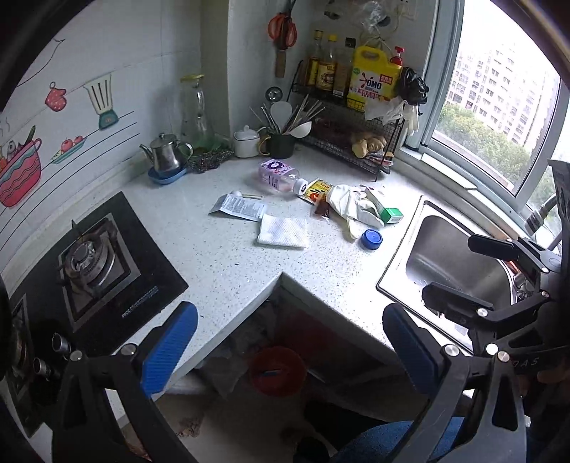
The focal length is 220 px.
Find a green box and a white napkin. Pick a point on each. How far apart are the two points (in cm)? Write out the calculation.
Green box: at (390, 214), depth ≈ 43.8 cm
White napkin: at (278, 230), depth ≈ 41.5 cm
Difference across the image ≈ 24.8 cm
Depth difference = 43.8 - 41.5 = 2.3 cm
Straight-line distance = √(difference across the image² + depth difference²) = √(24.8² + 2.3²) = 24.9 cm
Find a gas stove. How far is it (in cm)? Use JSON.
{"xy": [105, 279], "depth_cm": 30.5}
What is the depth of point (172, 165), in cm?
49.7
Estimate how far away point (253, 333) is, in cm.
79.2
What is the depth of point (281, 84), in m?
0.569
